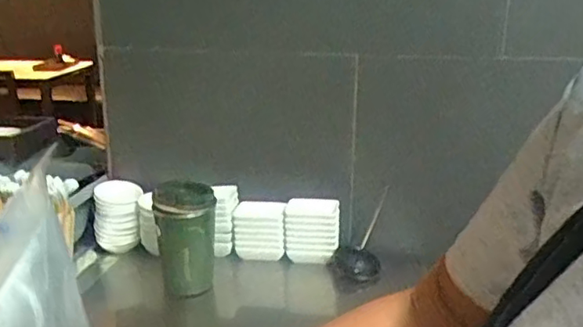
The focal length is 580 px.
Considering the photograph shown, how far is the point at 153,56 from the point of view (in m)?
0.926

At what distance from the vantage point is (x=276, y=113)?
92.6 centimetres

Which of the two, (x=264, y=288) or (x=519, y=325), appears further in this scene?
(x=264, y=288)

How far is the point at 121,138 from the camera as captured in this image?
41.29 inches

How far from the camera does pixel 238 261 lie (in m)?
0.893

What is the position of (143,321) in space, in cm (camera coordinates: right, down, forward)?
(-22.0, 23.5, 85.5)

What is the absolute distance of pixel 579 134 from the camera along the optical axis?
0.857ft

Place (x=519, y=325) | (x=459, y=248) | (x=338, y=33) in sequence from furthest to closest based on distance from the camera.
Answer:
1. (x=338, y=33)
2. (x=459, y=248)
3. (x=519, y=325)

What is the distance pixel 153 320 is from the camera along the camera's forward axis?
0.864 metres

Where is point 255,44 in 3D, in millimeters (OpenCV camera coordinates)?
(-58, -189, 912)

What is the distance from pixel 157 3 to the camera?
81.8cm

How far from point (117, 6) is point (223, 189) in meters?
0.312

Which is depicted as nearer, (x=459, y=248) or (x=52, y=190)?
(x=459, y=248)

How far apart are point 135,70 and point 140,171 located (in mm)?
251

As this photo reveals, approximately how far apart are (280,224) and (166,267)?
0.198 metres

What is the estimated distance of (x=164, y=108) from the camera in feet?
3.417

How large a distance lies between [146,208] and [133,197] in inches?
1.19

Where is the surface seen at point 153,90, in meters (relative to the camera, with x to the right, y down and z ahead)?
(-0.239, -0.127, 0.997)

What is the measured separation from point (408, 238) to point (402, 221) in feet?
0.098

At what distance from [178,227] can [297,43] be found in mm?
324

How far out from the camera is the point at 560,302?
0.219 m

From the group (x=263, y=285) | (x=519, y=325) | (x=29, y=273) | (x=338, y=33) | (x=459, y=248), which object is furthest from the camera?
(x=263, y=285)

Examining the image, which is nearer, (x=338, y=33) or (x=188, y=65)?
(x=338, y=33)
